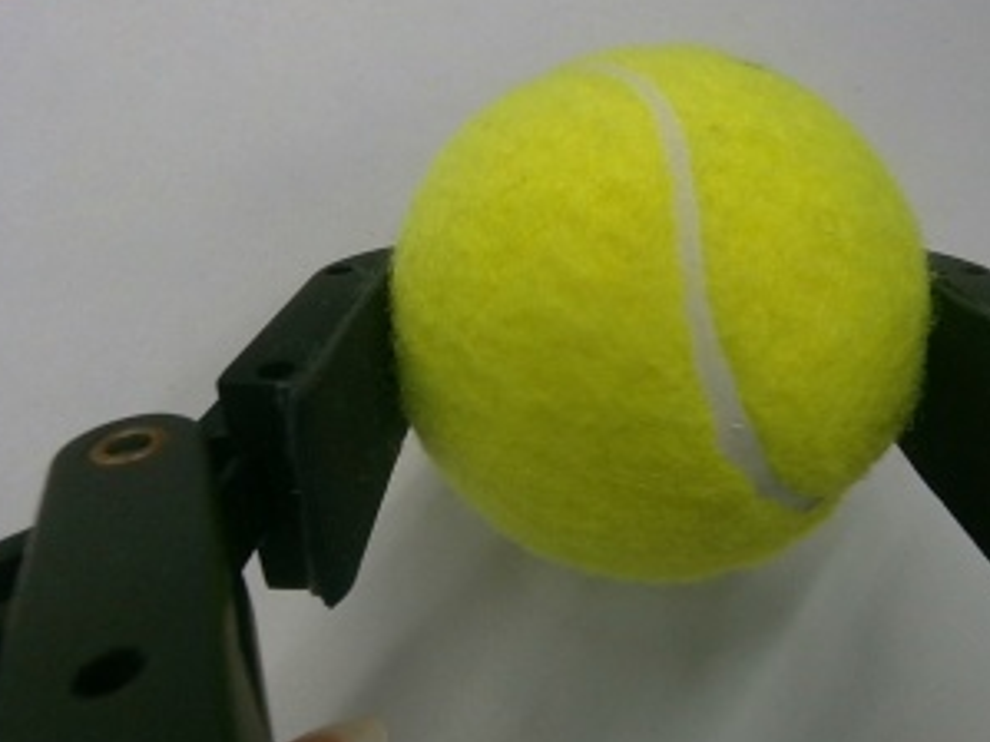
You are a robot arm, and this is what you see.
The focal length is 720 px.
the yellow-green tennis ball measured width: 51 mm
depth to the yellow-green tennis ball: 58 mm
